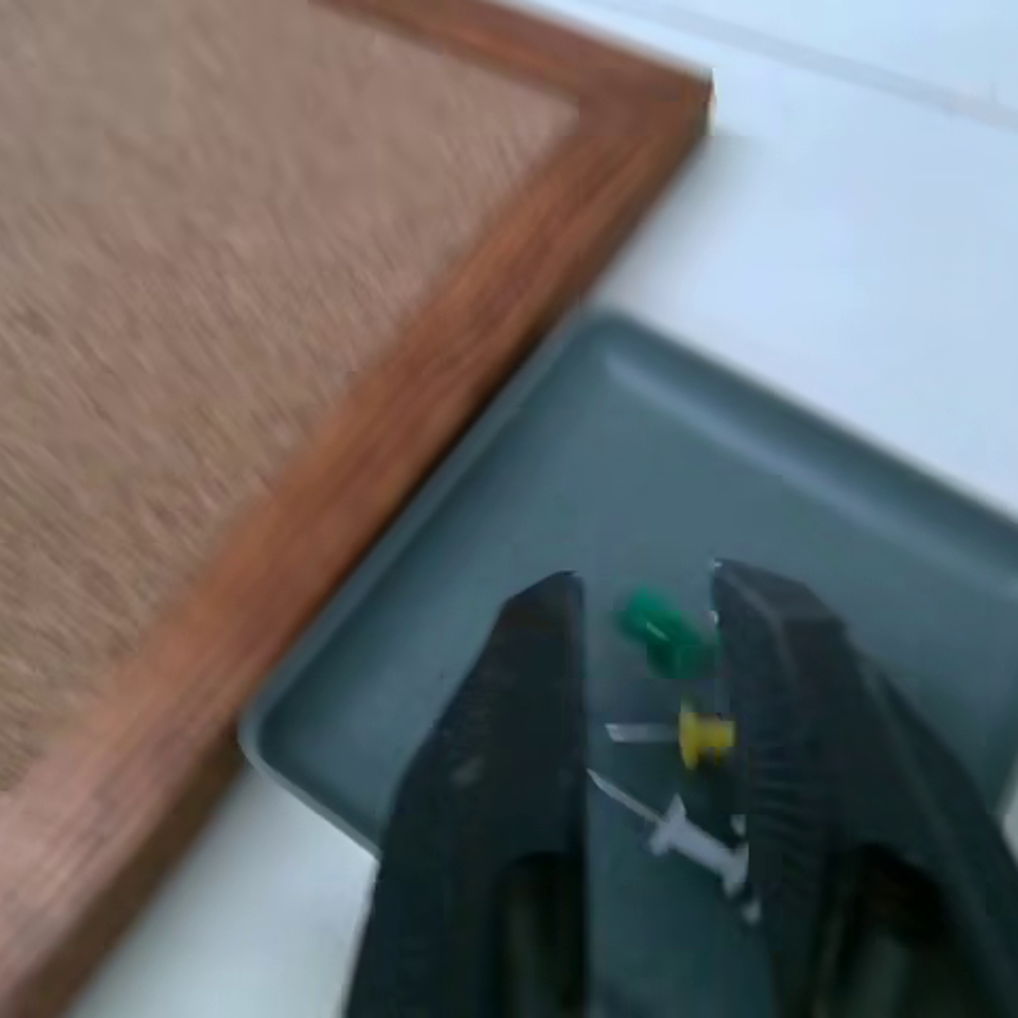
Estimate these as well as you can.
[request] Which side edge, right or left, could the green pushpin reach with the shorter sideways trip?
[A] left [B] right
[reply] B
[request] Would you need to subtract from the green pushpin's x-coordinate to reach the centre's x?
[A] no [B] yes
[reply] B
